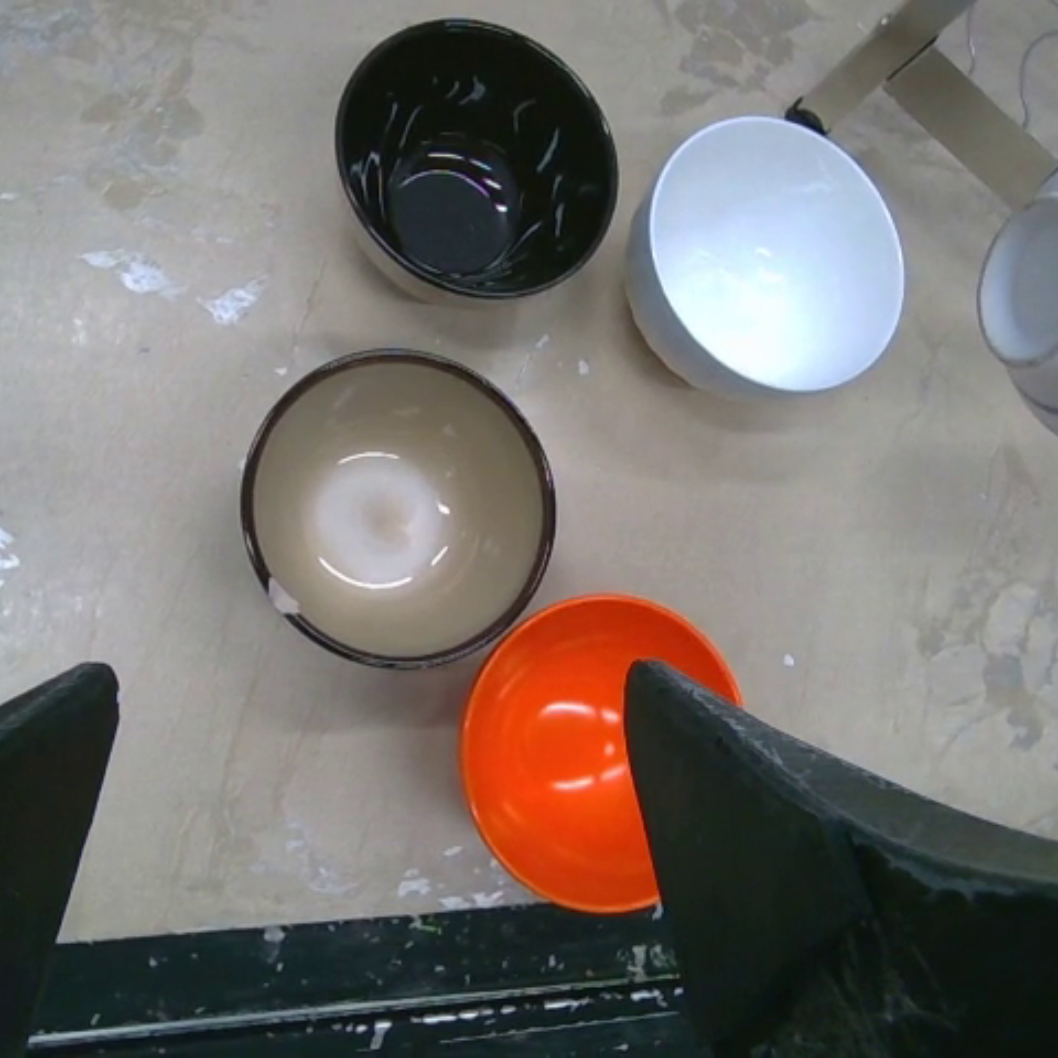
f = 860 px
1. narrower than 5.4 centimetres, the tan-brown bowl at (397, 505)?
No
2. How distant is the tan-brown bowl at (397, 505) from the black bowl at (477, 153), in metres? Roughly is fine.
0.16 metres
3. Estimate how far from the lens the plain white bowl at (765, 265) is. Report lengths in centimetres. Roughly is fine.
39 centimetres
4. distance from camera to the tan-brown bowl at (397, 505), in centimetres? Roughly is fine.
35 centimetres
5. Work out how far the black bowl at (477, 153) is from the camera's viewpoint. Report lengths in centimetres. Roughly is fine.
37 centimetres
